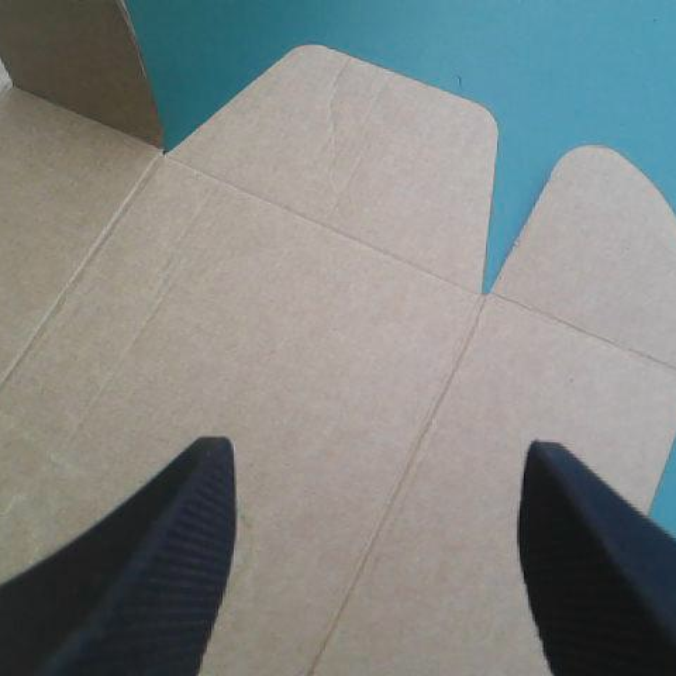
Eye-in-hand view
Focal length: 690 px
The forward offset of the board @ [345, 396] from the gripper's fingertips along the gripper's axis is 177 mm.
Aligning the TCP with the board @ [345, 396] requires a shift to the left.
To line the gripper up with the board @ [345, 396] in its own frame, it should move 13 mm left and 77 mm down.
